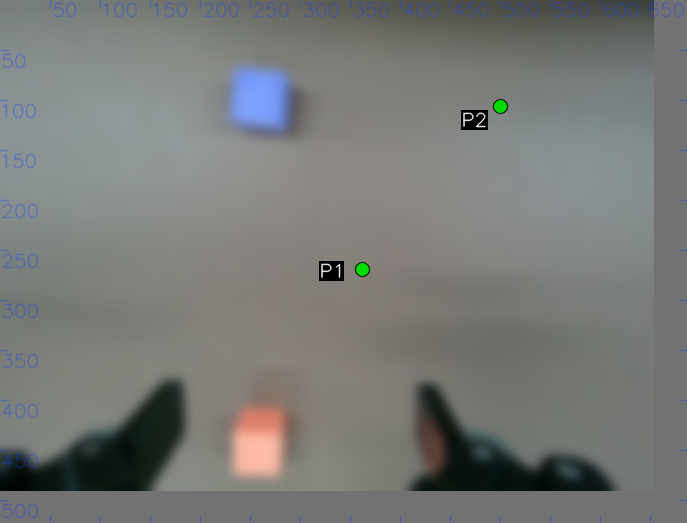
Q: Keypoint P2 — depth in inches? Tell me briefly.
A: Keypoint P2 sits about 20.5 in away.
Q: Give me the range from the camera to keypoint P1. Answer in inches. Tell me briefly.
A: That's 21.6 in.
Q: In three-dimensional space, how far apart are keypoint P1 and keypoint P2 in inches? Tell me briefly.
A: Roughly 11.1 in in a straight line.
